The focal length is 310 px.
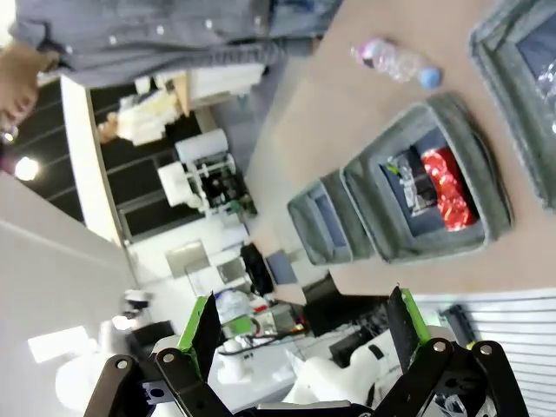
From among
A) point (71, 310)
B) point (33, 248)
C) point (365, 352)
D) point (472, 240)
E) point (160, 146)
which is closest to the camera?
point (472, 240)

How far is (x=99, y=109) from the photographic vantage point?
18.132 feet

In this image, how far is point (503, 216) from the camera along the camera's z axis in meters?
0.355

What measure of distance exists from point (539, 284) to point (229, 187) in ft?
18.526

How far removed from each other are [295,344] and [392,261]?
2.438m

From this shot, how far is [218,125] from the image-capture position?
20.044 ft

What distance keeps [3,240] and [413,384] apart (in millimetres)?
2764

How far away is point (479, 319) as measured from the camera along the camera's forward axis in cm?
65.5

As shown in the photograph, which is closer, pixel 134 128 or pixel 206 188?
pixel 134 128

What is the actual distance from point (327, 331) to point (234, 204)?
384.4 cm

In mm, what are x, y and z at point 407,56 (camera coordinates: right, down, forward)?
(199, -244, 417)

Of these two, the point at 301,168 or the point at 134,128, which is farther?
the point at 134,128

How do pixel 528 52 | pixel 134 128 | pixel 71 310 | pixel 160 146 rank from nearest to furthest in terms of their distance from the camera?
pixel 528 52
pixel 71 310
pixel 134 128
pixel 160 146

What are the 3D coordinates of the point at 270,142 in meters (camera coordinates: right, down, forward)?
(-0.070, -0.881, 3.736)

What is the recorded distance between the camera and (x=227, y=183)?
5817 millimetres

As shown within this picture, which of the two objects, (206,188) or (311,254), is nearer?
(311,254)

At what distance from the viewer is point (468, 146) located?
36.0cm

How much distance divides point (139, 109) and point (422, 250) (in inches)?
127.20

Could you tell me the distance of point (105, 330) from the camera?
1.246 ft

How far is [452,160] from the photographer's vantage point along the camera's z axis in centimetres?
41.5

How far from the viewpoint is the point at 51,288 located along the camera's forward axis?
2412mm

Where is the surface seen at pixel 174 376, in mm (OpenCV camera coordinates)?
(-32, 50, 88)

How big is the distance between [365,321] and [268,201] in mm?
2412
